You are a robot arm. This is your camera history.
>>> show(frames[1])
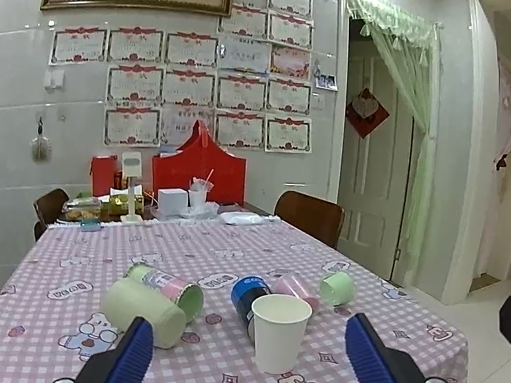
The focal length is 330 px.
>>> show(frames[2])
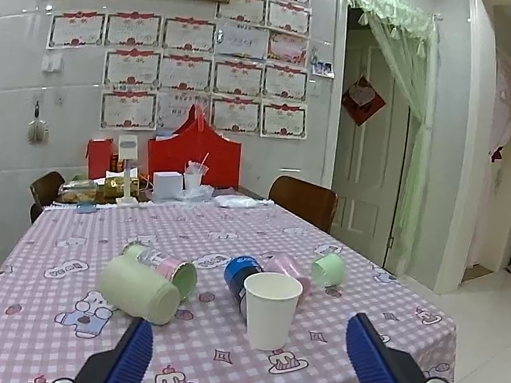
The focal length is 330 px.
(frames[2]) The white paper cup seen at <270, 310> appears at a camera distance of 390 millimeters.
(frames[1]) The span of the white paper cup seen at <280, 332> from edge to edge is 60 millimeters.
